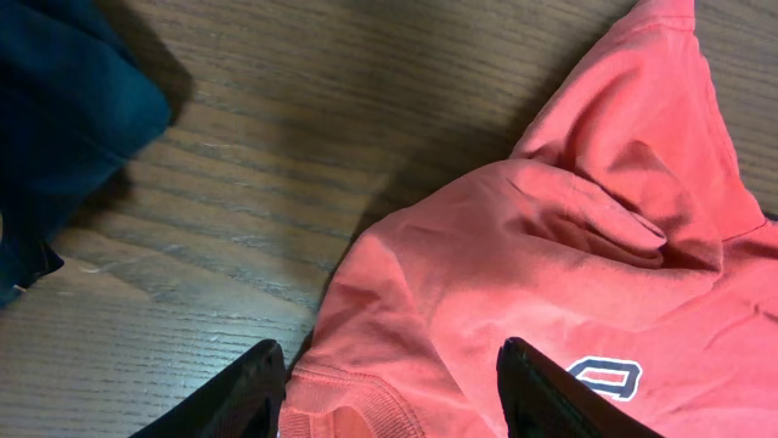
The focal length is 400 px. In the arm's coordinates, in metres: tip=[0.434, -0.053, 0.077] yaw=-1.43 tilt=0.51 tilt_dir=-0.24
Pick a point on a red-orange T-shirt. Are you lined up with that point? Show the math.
Red-orange T-shirt: pixel (592, 248)
Spot straight below the gripper: (352, 300)
Gap right in the image ~ 0.091 m
Gap up in the image ~ 0.024 m
Image right, in the arm's axes = (cos(yaw), sin(yaw)) = (cos(-1.43), sin(-1.43)) = (0.140, -0.990)
Image up, in the arm's axes = (-sin(yaw), cos(yaw)) = (0.990, 0.140)
Move = gap right * image right + gap up * image up = 0.091 * (0.140, -0.990) + 0.024 * (0.990, 0.140) = (0.037, -0.087) m
New position = tip + move = (0.434, -0.053) + (0.037, -0.087) = (0.471, -0.140) m
Length of the move = sqrt(0.037**2 + (-0.087)**2) = 0.095 m
Lined up (within 0.02 m)? 0.095 >= 0.02, so no
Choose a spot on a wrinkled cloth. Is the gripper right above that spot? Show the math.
Wrinkled cloth: pixel (85, 110)
Spot straight below the gripper: (352, 300)
Gap right in the image ~ -0.090 m
Gap up in the image ~ 0.068 m
Image right, in the arm's axes = (cos(yaw), sin(yaw)) = (cos(-1.43), sin(-1.43)) = (0.140, -0.990)
Image up, in the arm's axes = (-sin(yaw), cos(yaw)) = (0.990, 0.140)
Move = gap right * image right + gap up * image up = -0.090 * (0.140, -0.990) + 0.068 * (0.990, 0.140) = (0.055, 0.099) m
New position = tip + move = (0.434, -0.053) + (0.055, 0.099) = (0.489, 0.046) m
Length of the move = sqrt(0.055**2 + 0.099**2) = 0.113 m
Lined up (within 0.02 m)? 0.113 >= 0.02, so no
